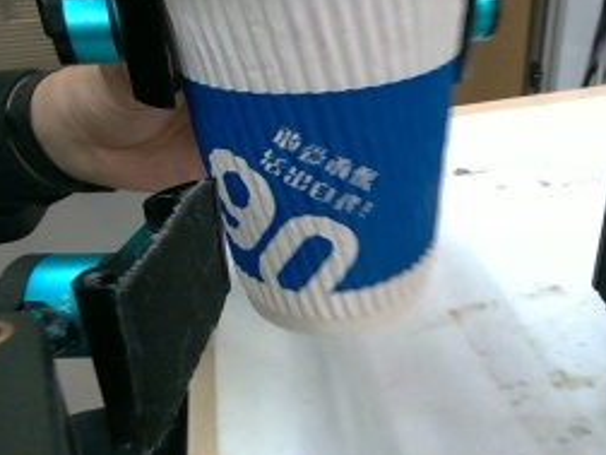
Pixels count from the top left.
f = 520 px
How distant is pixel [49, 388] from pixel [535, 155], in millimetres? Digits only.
494
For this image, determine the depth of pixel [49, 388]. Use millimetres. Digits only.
60
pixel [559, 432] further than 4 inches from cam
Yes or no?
yes
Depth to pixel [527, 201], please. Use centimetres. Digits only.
40.6
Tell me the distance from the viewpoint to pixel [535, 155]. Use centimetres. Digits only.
47.8
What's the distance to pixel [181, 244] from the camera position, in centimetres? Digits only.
9.1
